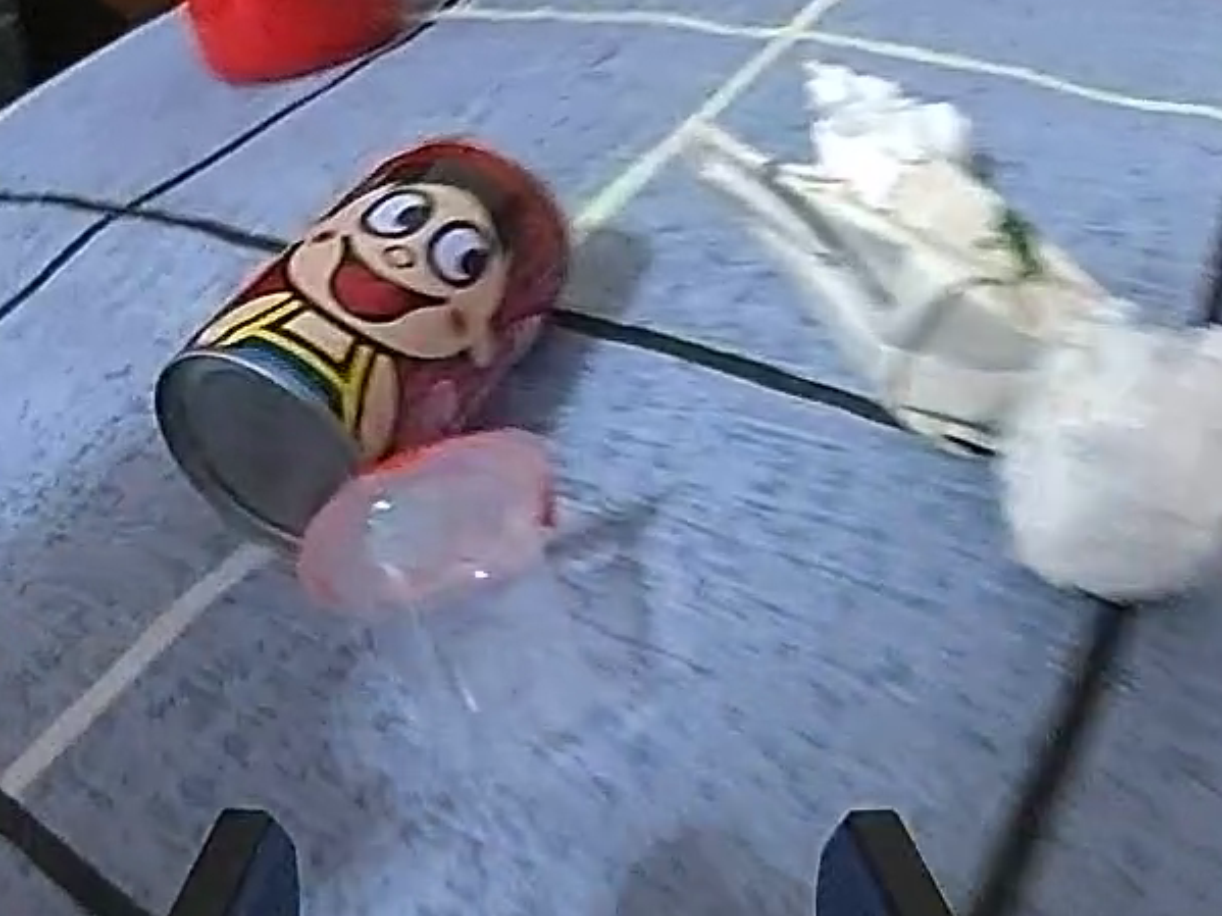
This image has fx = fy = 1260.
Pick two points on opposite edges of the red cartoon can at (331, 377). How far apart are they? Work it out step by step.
Actual size ≈ 9.5 cm
Endpoints: (204, 493), (544, 187)
Apparent size = √((544 - 204)² + (493 - 187)²) = 457 px
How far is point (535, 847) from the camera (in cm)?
18.7
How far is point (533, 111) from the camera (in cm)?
37.5
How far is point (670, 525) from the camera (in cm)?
23.4
